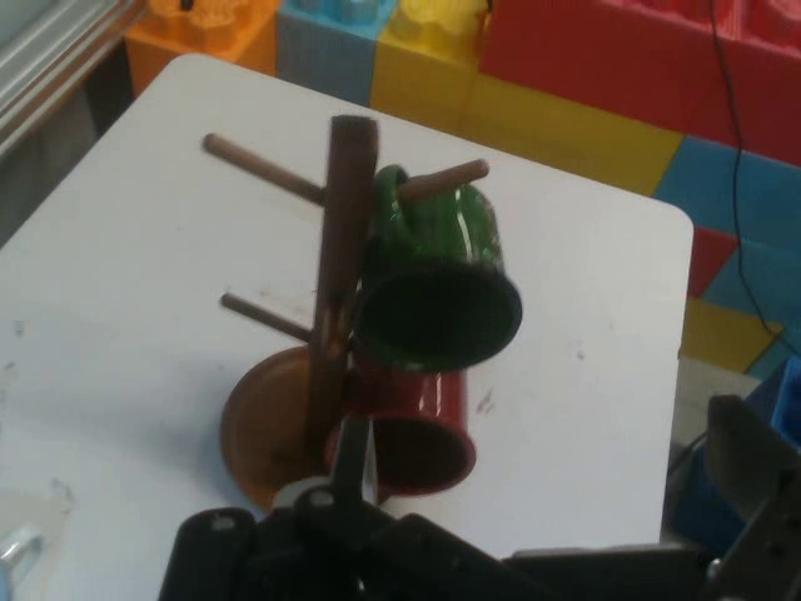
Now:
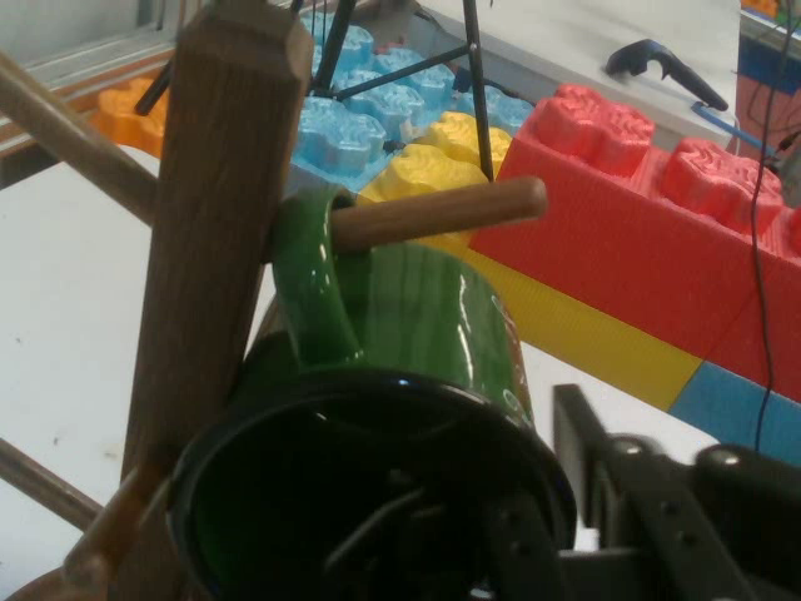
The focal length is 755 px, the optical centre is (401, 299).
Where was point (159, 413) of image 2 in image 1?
[332, 280]
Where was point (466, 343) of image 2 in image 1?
[464, 232]
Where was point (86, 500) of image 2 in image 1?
[294, 322]
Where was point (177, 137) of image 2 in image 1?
[332, 178]
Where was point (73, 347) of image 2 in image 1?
[215, 227]
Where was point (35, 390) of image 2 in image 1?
[203, 260]
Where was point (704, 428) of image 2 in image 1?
[691, 189]
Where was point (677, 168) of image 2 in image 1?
out of view
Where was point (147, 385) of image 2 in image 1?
[326, 269]
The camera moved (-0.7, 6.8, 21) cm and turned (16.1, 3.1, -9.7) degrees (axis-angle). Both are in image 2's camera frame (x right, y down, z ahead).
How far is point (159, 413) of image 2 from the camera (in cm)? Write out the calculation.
Match in image 1: (332, 280)
Lens distortion: small
With the camera's turn undone = (332, 280) rotated by (-16.1, -3.1, 9.7) degrees = (274, 480)
Disparity in x = 274 − 159 = 115 px
Pixels from centre = 274 − 401 = -127 px
Depth = (focal length × move right − pixels from centre × move ahead) ÷ disparity = (755 × (-0.7) − (-127) × 21) ÷ 115 = (-528.5 − (-2667)) ÷ 115 = 2138.5 ÷ 115 = 18.6 cm
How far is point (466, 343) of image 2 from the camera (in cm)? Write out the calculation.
Match in image 1: (464, 232)
Lens distortion: small
With the camera's turn undone = (464, 232) rotated by (-16.1, -3.1, 9.7) degrees = (416, 453)
Disparity in y = 453 − 343 = 110 px
Pixels from centre = 453 − 299 = 154 px
Depth = (focal length × move down − pixels from centre × move ahead) ÷ disparity = (755 × 6.8 − 154 × 21) ÷ 110 = (5134 − 3234) ÷ 110 = 1900 ÷ 110 = 17.3 cm
